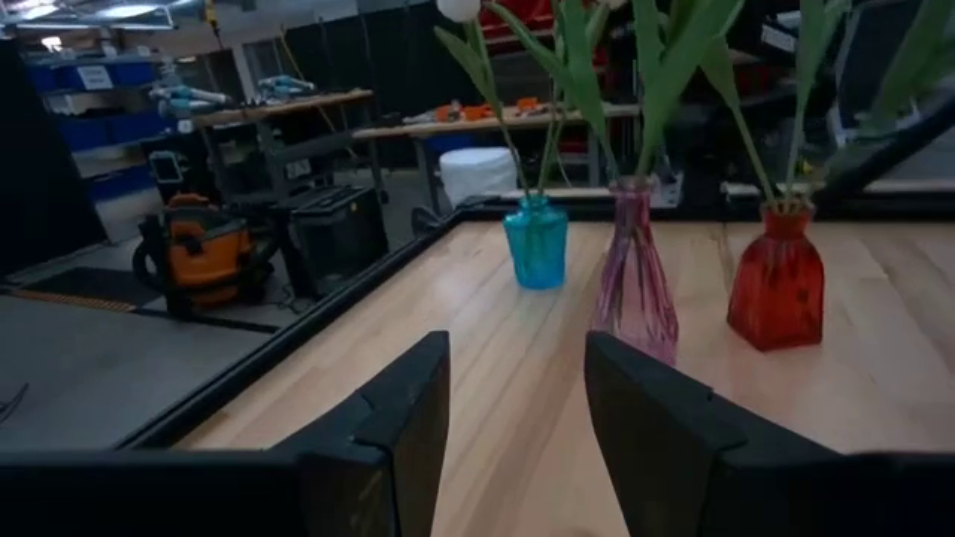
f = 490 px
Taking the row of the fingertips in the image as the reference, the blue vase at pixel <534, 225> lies above it.
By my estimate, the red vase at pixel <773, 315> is 364 millimeters from the camera.
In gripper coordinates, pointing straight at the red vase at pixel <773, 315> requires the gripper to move down.
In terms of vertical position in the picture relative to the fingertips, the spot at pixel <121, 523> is further down.
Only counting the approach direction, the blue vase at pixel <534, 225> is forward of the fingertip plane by 402 millimeters.
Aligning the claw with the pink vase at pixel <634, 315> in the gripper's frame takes 105 millimeters right and 99 millimeters down.
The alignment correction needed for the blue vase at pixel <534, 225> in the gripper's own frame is 46 millimeters right and 72 millimeters down.
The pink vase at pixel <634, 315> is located 277 millimeters from the end effector's fingertips.
